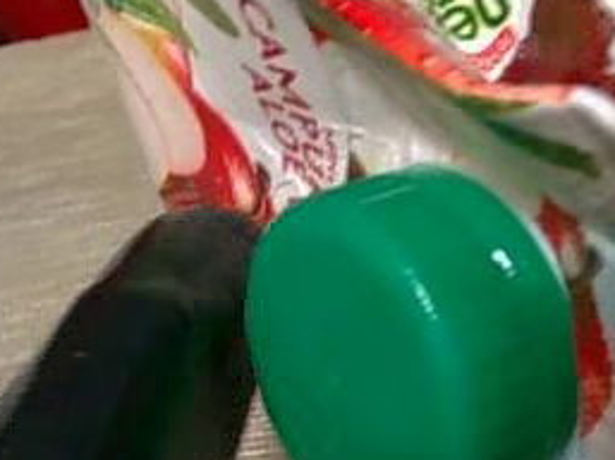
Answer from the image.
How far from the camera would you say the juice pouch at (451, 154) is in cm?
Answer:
8.2cm
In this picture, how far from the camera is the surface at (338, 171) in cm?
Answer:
10.1cm
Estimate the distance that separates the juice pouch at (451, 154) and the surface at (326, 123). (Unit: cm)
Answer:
2.1cm
